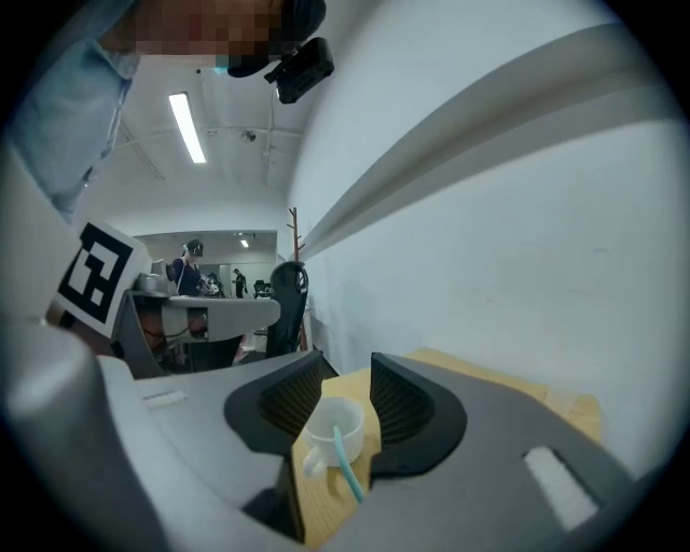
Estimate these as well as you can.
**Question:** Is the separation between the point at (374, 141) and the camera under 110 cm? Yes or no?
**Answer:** yes

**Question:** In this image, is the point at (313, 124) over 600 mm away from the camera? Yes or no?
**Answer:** yes

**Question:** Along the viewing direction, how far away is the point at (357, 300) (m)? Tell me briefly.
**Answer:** The camera sees the point at (357, 300) at a depth of 1.031 m.

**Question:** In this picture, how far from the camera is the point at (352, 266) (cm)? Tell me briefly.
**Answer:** Looking through the camera, the point at (352, 266) is about 107.3 cm away.

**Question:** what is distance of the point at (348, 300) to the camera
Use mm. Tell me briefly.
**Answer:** The distance from the camera to the point at (348, 300) is 1142 mm.

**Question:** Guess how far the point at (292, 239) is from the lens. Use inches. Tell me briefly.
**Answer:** Along the camera's viewing axis, the point at (292, 239) is 95.3 in out.

